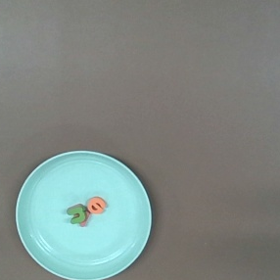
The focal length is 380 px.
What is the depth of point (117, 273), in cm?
57.0
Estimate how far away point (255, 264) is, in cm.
58.1
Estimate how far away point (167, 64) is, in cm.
53.3
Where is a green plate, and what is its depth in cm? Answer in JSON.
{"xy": [49, 242], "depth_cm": 58.2}
